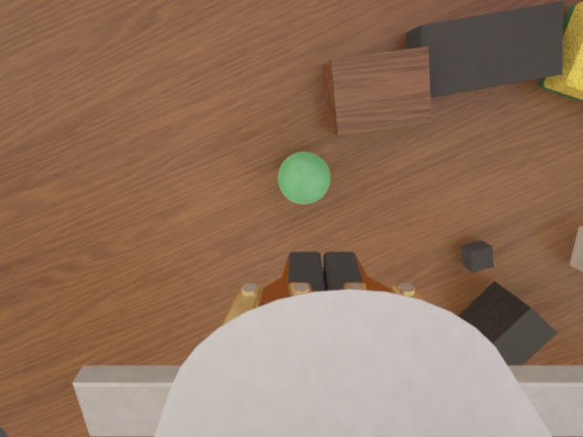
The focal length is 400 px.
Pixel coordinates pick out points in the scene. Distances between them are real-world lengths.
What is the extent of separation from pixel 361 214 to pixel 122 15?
9.18 inches

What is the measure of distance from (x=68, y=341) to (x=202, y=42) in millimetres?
273

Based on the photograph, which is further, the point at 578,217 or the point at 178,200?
the point at 578,217

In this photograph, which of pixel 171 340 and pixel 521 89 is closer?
pixel 521 89

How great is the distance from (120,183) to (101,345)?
0.146 metres

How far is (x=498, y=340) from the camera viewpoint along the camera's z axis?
31.8 cm

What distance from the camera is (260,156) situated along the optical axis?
318 mm

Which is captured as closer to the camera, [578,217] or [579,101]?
[579,101]

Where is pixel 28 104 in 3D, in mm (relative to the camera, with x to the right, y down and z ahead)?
(-194, -84, 296)

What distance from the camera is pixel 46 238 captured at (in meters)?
0.323

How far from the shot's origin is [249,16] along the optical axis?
0.292 meters

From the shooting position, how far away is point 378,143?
32.2 cm

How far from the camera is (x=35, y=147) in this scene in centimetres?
30.4

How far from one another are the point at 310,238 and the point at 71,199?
19.3 centimetres

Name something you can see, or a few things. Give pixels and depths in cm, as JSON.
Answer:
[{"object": "ball", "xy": [303, 177], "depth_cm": 28.5}, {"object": "block", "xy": [377, 91], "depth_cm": 27.2}]

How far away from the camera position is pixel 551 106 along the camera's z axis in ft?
1.066

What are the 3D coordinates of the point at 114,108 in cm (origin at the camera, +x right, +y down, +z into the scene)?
(-13.3, -8.2, 30.1)

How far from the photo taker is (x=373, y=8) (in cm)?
29.6
